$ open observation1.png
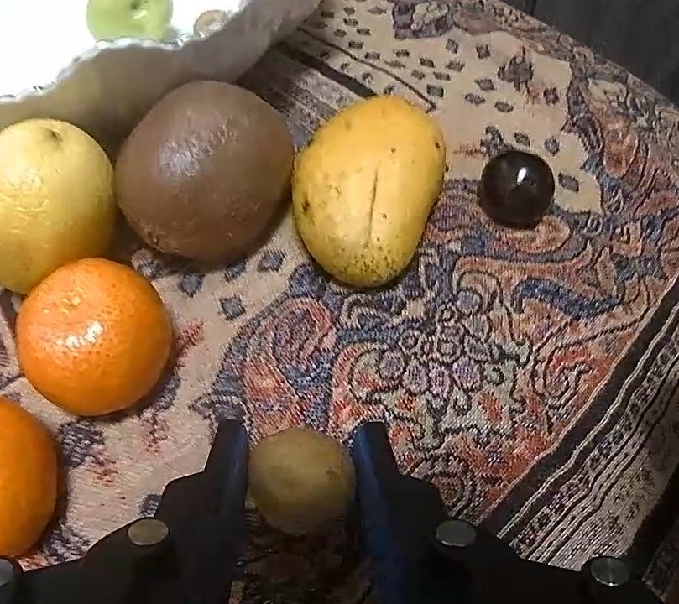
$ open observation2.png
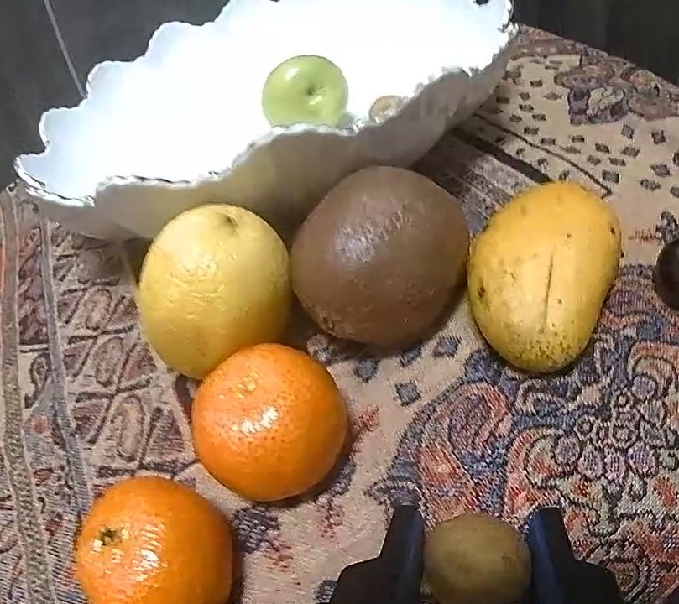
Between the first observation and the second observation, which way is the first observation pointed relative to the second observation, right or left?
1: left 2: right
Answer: 2
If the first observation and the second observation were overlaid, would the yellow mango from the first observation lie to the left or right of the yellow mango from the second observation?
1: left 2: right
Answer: 1
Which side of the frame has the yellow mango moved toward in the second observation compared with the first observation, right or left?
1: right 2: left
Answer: 1
